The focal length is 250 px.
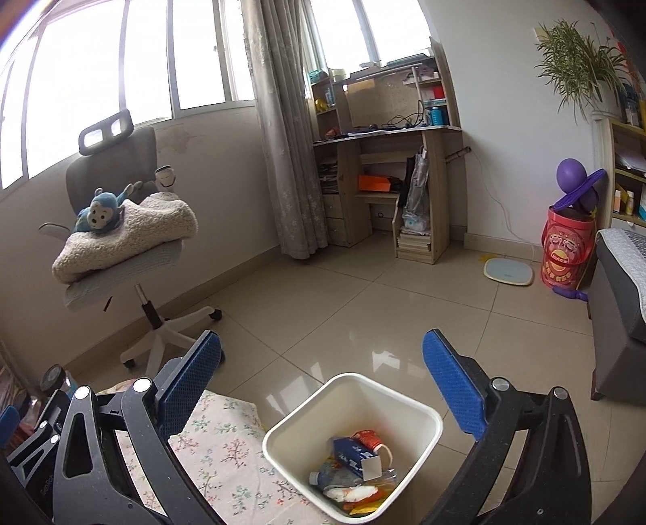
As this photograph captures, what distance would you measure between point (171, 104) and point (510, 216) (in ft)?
6.511

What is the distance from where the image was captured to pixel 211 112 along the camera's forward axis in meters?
1.178

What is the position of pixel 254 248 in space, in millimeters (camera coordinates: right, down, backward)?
(-447, -98, -1592)

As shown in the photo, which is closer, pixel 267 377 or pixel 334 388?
pixel 334 388

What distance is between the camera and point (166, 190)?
79.8cm

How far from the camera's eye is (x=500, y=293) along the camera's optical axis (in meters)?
0.895

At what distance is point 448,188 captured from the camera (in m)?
1.311

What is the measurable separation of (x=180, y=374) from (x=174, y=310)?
1.439 m

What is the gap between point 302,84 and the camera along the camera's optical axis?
4.170ft

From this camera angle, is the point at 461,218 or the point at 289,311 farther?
the point at 461,218

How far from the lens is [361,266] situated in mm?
1396

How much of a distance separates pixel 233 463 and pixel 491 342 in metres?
0.836

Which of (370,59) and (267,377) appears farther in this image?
(370,59)

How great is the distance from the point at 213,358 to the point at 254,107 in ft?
5.588

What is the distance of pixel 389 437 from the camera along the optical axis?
418mm

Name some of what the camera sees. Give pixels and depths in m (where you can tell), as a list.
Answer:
- white trash bin (428, 417): 0.311 m
- red tub (567, 250)
- floral cloth (226, 448): 0.304 m
- crushed plastic bottle (329, 478): 0.375 m
- floor scale (507, 271): 0.998 m
- blue carton (350, 451): 0.382 m

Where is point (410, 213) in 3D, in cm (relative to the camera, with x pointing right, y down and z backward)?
(46.6, -27.0, -126.9)

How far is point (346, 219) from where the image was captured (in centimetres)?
160.8
